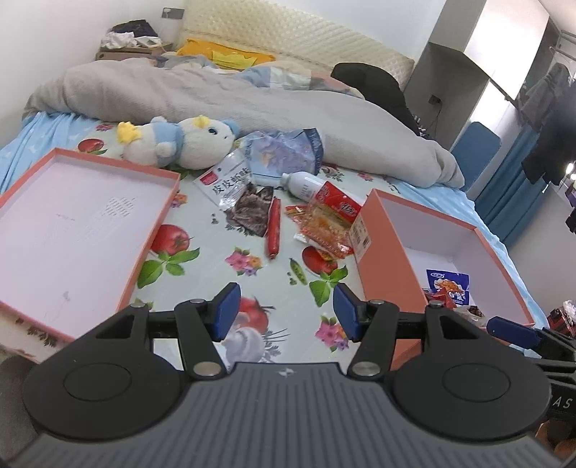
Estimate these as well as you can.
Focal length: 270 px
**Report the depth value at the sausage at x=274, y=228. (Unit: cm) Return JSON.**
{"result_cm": 46.6}

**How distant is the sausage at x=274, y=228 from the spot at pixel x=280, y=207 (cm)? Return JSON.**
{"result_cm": 6.8}

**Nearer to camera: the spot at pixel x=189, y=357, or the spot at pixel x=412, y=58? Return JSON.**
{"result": "spot at pixel x=189, y=357"}

